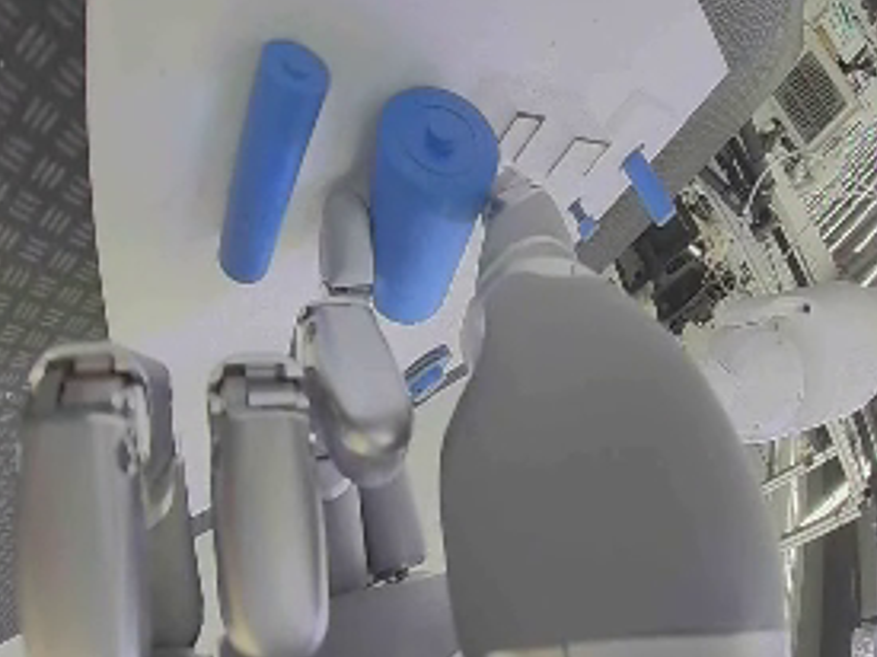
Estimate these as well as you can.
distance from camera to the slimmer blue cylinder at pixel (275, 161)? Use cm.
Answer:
Estimated at 8.7 cm.
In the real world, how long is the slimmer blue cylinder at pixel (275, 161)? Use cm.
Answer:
around 5.3 cm
